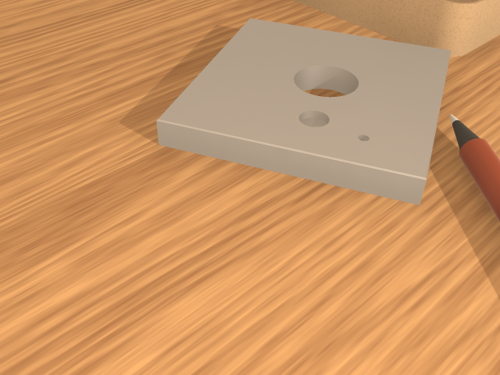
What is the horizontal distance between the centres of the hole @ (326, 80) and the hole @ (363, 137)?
4 centimetres
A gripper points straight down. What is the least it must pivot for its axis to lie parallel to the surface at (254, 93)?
90 degrees
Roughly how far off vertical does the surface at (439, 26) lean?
0 degrees
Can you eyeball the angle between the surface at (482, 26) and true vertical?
0 degrees
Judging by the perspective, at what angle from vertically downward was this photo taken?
51 degrees
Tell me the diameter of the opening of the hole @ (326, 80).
3 centimetres
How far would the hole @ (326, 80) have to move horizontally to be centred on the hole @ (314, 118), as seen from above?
3 centimetres
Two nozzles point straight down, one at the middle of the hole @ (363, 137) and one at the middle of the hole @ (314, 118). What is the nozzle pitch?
2 centimetres
